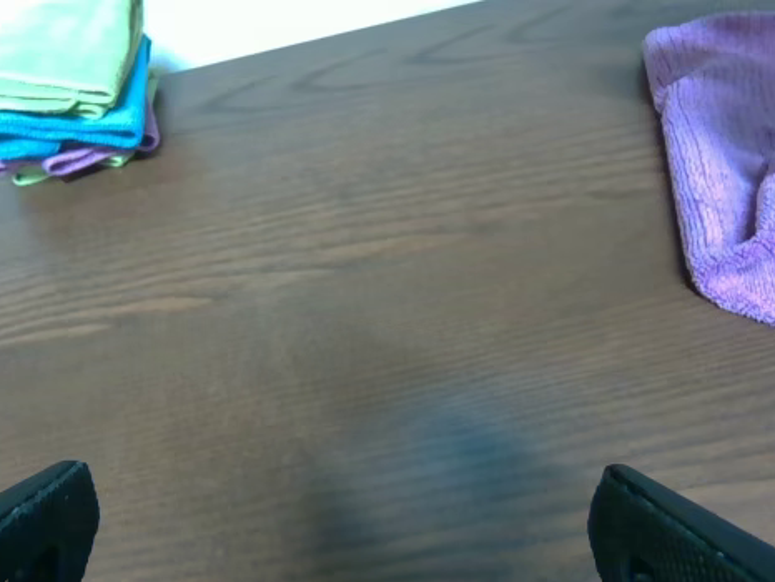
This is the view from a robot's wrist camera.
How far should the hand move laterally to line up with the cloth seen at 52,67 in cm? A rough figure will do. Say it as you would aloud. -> left by twenty centimetres
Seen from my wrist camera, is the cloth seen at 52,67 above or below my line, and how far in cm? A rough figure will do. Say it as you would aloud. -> up by five centimetres
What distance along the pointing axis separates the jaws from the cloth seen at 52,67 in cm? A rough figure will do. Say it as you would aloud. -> thirty-five centimetres
